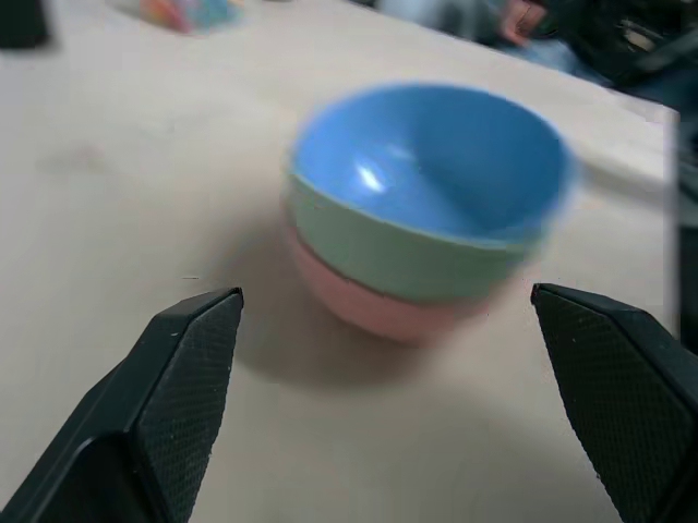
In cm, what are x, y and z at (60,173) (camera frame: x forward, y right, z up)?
(32.3, -22.3, 7.0)

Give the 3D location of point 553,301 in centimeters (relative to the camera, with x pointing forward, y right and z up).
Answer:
(9.3, 4.4, -0.8)

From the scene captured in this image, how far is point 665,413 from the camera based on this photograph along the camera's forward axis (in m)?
0.061

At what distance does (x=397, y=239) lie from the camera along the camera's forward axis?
164mm

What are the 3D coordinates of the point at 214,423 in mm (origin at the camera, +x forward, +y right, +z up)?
(84, -27, -31)

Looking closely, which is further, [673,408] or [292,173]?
[292,173]

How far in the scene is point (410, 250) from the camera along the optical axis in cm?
16.5

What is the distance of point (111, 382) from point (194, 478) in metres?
0.024

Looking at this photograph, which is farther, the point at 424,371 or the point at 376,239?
the point at 424,371

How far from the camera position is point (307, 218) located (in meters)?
0.185

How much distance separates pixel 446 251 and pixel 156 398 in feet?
0.406

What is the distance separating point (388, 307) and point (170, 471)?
5.22 inches

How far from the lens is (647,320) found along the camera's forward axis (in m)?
0.074

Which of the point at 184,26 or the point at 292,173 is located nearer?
the point at 292,173

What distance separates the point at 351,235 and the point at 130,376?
0.117 m

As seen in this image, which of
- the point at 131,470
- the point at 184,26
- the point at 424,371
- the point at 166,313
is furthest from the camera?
the point at 184,26

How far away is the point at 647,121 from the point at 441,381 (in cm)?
60.5

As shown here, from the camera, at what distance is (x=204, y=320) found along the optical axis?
79 millimetres

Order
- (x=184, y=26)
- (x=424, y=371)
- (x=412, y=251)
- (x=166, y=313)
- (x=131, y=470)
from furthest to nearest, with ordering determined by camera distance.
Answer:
(x=184, y=26) > (x=424, y=371) > (x=412, y=251) > (x=166, y=313) > (x=131, y=470)

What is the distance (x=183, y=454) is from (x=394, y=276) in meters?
0.118

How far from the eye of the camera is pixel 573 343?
0.086 m

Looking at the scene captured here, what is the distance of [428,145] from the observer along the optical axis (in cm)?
27.3

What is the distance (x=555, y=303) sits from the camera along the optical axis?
9.3 centimetres
